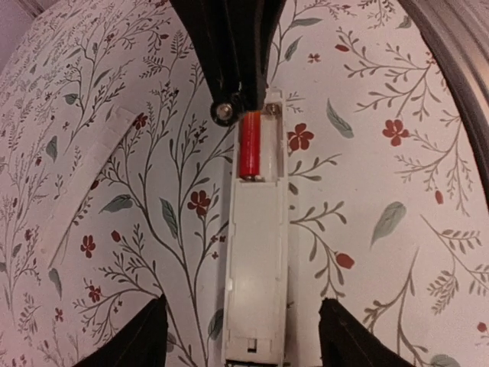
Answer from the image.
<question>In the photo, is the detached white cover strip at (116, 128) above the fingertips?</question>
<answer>yes</answer>
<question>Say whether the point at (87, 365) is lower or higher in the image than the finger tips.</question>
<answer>lower</answer>
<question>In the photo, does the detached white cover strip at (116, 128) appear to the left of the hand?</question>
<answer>yes</answer>
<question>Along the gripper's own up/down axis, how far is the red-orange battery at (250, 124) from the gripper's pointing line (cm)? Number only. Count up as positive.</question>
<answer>5.4</answer>
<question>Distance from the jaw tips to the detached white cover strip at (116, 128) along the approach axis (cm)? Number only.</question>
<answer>13.2</answer>
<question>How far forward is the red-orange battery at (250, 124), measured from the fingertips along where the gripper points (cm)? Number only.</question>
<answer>8.1</answer>
